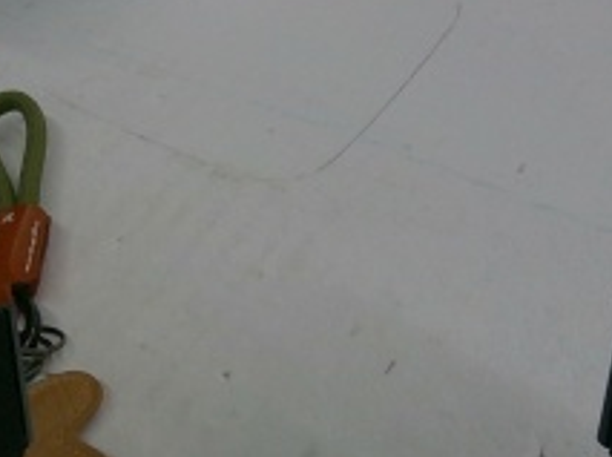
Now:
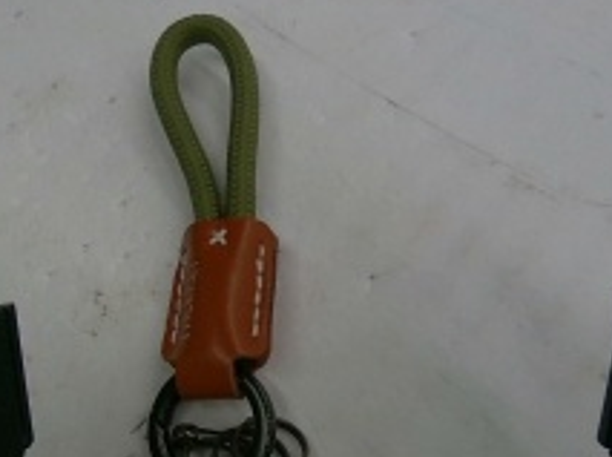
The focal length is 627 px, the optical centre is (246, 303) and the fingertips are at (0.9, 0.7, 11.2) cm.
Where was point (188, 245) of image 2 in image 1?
out of view
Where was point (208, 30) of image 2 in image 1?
[13, 100]
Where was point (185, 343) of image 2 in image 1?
out of view
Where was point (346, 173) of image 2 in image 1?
[106, 181]
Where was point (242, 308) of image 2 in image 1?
[20, 256]
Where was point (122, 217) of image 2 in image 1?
out of view
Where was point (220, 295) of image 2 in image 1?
[6, 252]
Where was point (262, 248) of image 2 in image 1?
[37, 222]
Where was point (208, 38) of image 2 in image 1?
[14, 106]
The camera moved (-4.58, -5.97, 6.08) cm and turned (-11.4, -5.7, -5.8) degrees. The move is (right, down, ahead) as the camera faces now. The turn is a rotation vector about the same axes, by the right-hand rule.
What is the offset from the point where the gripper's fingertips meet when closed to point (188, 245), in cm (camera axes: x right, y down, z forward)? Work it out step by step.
Match in image 1: out of view, so can't triangulate
Depth: about 14.1 cm
Right of the camera = (x - centre x) * depth / focal length = (188 - 246) * 14.1 / 627 = -1.3 cm
Down from the camera = (y - centre y) * depth / focal length = (245 - 303) * 14.1 / 627 = -1.3 cm
Offset = (right, down, depth) - fingertips = (-1.3, -1.3, 14.1) - (0.9, 0.7, 11.2) = (-2.2, -2.0, 2.9) cm
Between the fingers? no
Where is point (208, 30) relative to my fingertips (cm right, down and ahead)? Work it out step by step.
Match in image 1: (13, 100)
Lens distortion: small
With the camera's turn undone = (13, 100) rotated by (11.4, 5.7, 5.8) degrees = (93, -62)
Parallax in x = 93 - 208 = -115 px
Pixels from centre = 93 - 246 = -153 px
Depth = (focal length * move right - pixels from centre * move ahead) / parallax = (627 * (-4.58) - (-153) * 6.08) / (-115) = (-2871.66 - (-930.24)) / (-115) = -1941.42 / (-115) = 16.9 cm
Right of the camera = (x - centre x) * depth / focal length = (208 - 246) * 16.9 / 627 = -1.0 cm
Down from the camera = (y - centre y) * depth / focal length = (30 - 303) * 16.9 / 627 = -7.4 cm
Offset = (right, down, depth) - fingertips = (-1.0, -7.4, 16.9) - (0.9, 0.7, 11.2) = (-1.9, -8.1, 5.7) cm
Between the fingers? no
